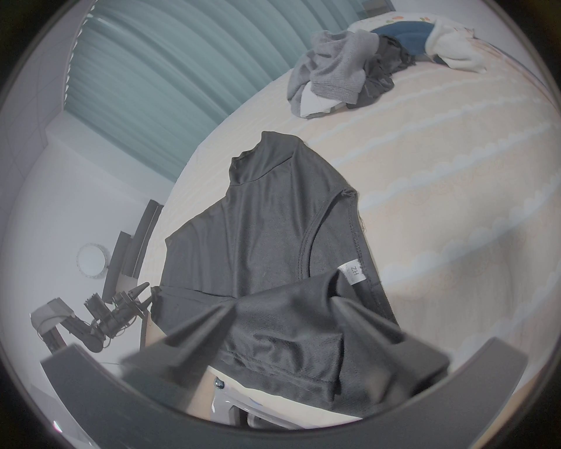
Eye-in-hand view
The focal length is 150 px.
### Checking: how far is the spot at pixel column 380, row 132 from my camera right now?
16.3 cm

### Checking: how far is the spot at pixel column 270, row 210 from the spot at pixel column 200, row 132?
185.2 cm

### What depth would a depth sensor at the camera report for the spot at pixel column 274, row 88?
64.3 cm

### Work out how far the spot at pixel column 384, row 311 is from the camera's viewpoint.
9.0 cm

